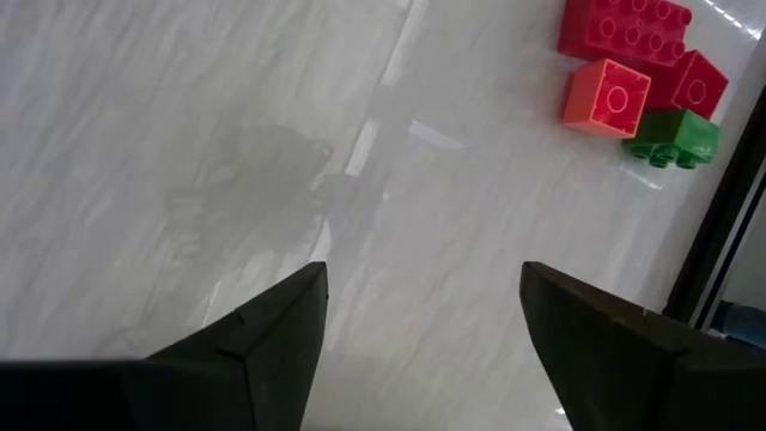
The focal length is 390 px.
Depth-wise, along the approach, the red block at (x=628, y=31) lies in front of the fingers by 12 cm.
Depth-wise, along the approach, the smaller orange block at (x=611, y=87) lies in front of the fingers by 12 cm.
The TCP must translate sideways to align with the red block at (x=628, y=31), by 12 cm to the right.
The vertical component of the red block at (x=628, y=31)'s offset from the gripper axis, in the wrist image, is 7 cm up.
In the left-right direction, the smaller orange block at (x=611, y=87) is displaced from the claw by 11 cm to the right.
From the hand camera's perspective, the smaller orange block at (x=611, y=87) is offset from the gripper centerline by 5 cm up.
